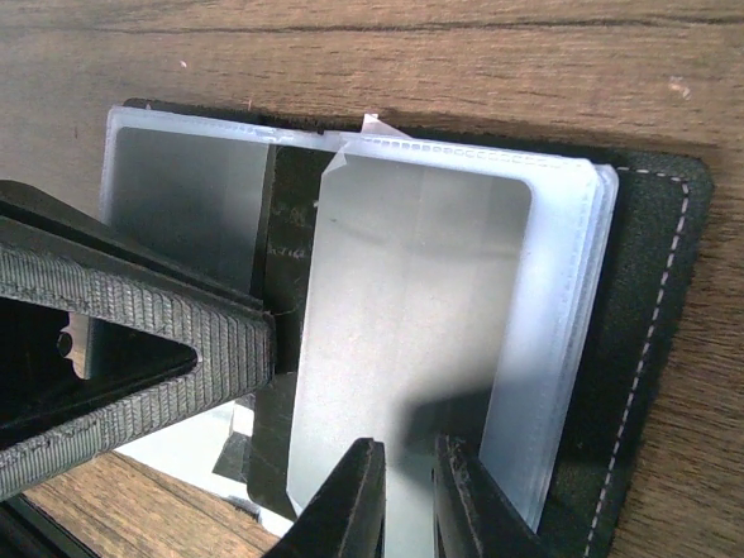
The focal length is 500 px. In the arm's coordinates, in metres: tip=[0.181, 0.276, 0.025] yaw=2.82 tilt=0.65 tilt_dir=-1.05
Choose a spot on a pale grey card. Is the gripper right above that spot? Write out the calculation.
Pale grey card: at (405, 329)
Spot straight below the gripper: (415, 465)
Error right in the picture ≈ -0.002 m
Error up in the picture ≈ 0.027 m
Picture right, in the arm's axes = (cos(yaw), sin(yaw)) = (cos(2.82), sin(2.82)) = (-0.949, 0.316)
Picture up, in the arm's axes = (-sin(yaw), cos(yaw)) = (-0.316, -0.949)
Move = error right * picture right + error up * picture up = -0.002 * (-0.949, 0.316) + 0.027 * (-0.316, -0.949) = (-0.007, -0.026) m
New position = tip + move = (0.181, 0.276) + (-0.007, -0.026) = (0.174, 0.250) m
Length of the move = sqrt((-0.007)^2 + (-0.026)^2) = 0.027 m
Lined up (within 0.02 m)? 0.027 >= 0.02, so no
